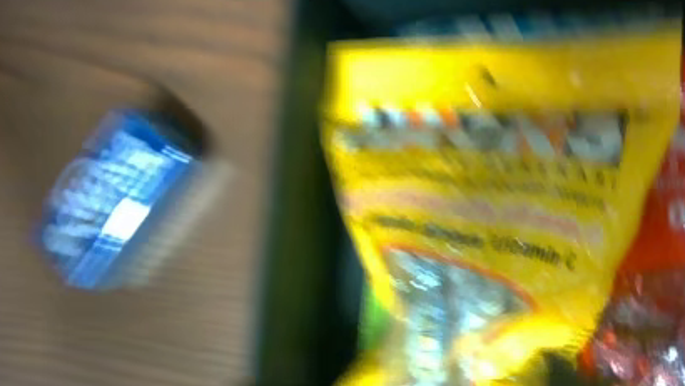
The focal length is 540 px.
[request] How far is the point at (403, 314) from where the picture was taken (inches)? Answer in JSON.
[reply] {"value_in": 6.8}
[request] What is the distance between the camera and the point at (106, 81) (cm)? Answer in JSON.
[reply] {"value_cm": 28.7}
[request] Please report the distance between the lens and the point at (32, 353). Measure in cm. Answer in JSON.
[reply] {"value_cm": 28.6}
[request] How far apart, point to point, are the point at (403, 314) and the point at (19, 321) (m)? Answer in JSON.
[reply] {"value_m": 0.217}
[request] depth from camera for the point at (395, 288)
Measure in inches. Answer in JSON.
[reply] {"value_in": 6.7}
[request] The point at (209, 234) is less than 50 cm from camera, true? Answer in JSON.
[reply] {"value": true}
